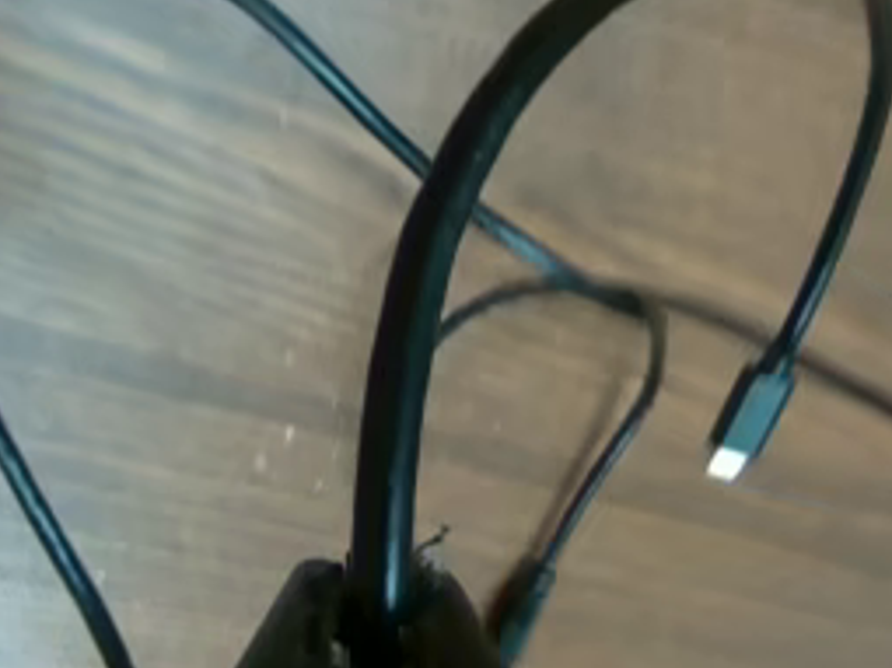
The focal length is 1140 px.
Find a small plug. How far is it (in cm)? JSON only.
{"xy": [757, 400], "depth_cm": 37.0}
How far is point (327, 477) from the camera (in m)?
0.319
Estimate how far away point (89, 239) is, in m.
0.273
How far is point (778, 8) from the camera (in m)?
0.331
